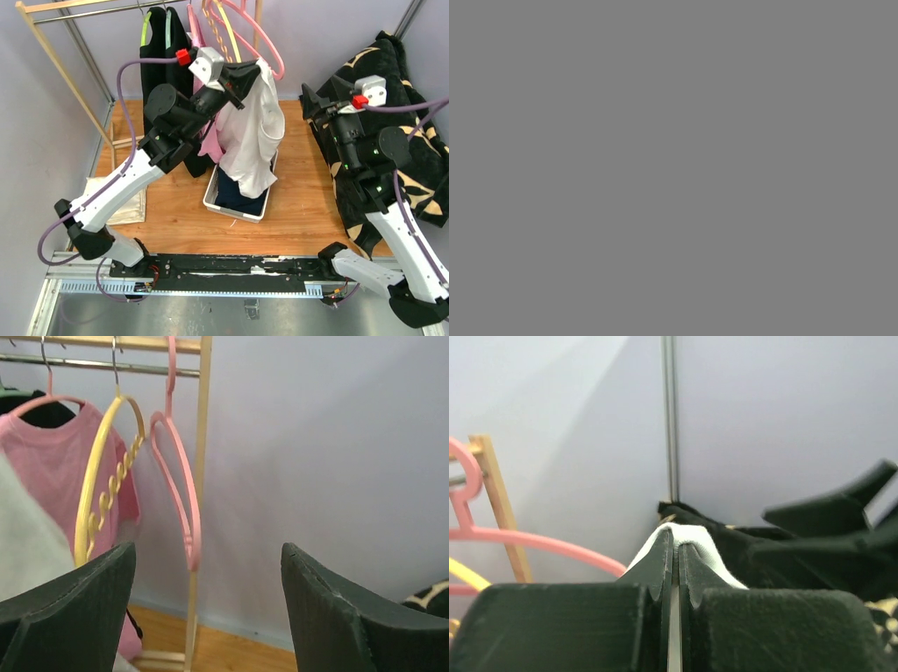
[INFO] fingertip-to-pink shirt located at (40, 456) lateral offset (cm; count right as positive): -21.9
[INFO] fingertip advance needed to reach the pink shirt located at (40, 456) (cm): 23.9
